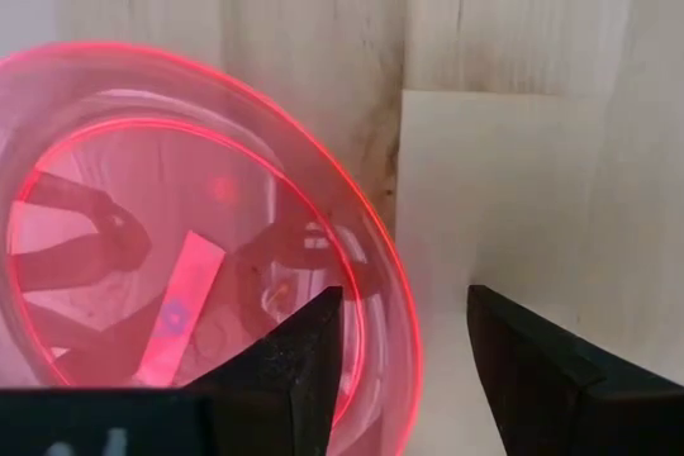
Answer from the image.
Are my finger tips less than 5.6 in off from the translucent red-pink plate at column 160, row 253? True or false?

true

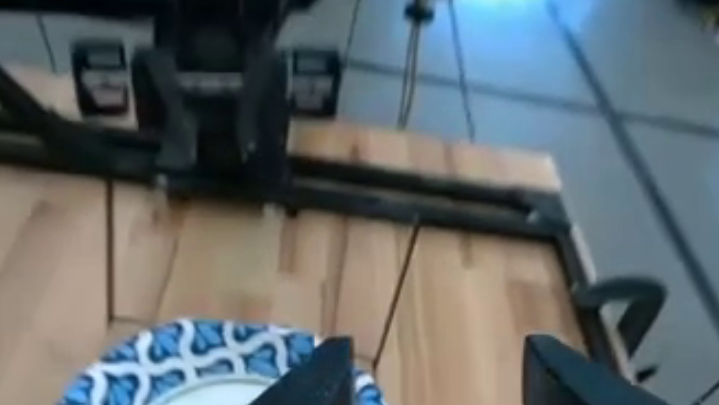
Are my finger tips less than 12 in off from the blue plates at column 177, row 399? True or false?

false

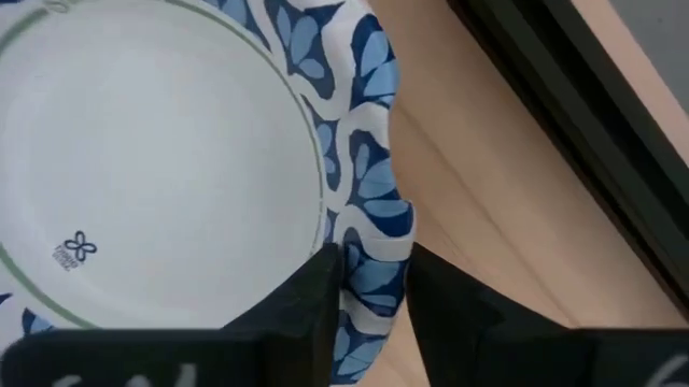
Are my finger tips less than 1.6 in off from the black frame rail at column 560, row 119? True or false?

false

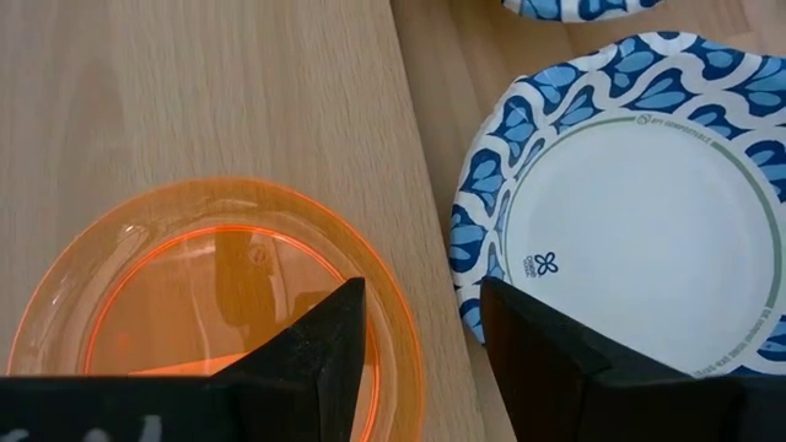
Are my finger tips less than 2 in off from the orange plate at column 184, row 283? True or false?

false

